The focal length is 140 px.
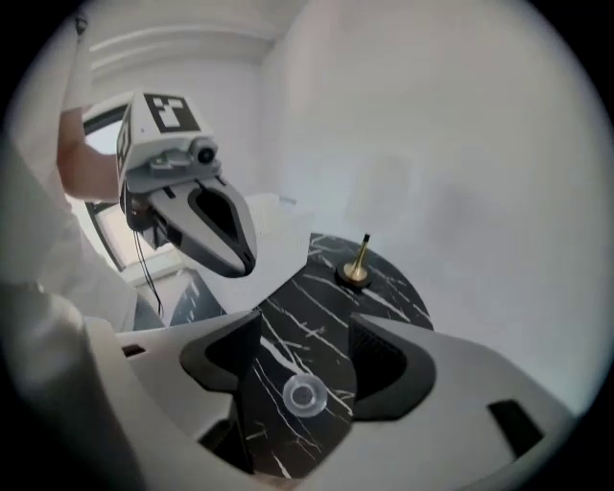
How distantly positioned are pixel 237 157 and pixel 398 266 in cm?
158.1

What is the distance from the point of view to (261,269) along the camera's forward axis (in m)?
0.337

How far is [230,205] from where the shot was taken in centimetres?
13.6

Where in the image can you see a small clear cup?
(305,393)

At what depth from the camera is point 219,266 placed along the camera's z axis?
0.108 meters

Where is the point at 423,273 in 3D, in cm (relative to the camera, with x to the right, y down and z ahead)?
(43.8, 11.3, 45.6)

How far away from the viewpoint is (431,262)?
42.7 cm

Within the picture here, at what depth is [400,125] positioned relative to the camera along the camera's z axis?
0.363 metres

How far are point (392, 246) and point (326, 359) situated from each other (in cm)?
47.7

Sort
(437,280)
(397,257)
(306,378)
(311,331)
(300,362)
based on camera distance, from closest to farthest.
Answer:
1. (306,378)
2. (300,362)
3. (311,331)
4. (437,280)
5. (397,257)

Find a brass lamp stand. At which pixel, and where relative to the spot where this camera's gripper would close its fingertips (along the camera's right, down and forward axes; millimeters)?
(357, 268), offset (173, 31, 357)

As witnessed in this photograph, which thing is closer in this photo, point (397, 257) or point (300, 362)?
point (300, 362)

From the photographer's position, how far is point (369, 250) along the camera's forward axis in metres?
0.638

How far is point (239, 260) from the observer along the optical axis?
11.4 centimetres

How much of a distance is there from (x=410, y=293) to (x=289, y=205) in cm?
52.7

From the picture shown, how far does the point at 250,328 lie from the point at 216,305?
391mm

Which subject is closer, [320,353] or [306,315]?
[320,353]

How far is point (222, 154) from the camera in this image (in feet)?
3.691

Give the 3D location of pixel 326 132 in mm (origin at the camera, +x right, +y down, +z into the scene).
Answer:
(96, -557, 620)
